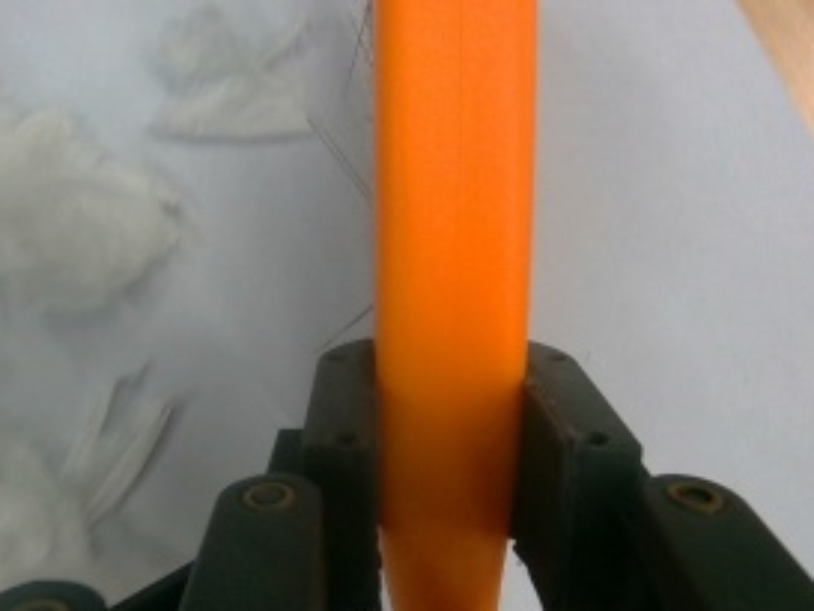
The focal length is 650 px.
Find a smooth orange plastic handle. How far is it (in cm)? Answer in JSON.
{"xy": [451, 43], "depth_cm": 8.1}
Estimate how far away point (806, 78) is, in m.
0.218
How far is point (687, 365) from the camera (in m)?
0.188
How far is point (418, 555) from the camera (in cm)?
9.5
